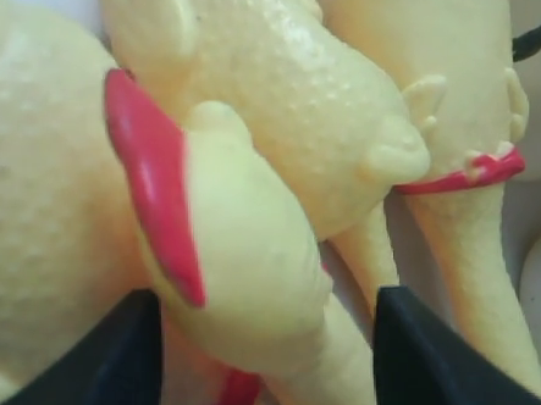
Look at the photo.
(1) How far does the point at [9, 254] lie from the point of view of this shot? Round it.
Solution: Around 12 centimetres.
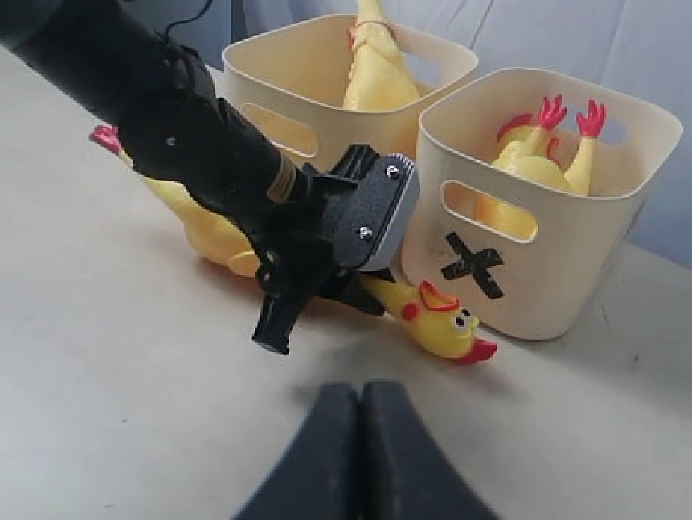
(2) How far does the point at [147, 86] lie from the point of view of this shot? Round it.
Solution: Around 37 centimetres.
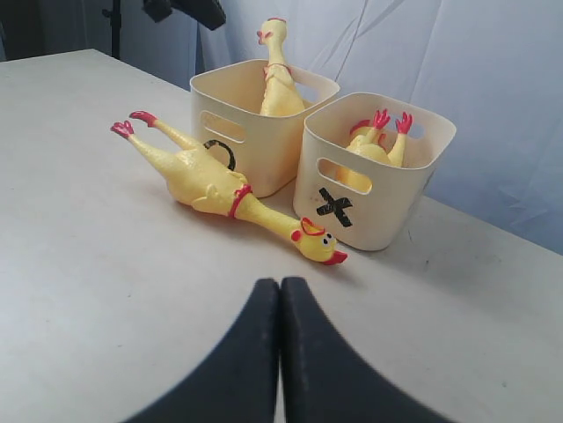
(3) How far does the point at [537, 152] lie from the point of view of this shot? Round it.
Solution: Around 75 centimetres.
